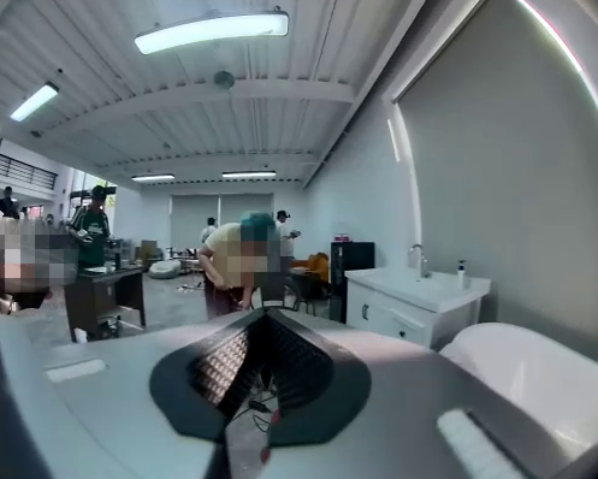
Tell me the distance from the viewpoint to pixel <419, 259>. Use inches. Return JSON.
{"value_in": 62}
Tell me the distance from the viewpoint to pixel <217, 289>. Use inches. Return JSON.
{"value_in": 49}
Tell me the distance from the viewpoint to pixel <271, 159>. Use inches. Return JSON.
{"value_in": 138}
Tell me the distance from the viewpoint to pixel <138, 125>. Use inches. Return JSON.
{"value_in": 73}
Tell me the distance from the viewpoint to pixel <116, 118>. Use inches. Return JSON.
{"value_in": 51}
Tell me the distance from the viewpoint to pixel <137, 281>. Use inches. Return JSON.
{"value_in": 64}
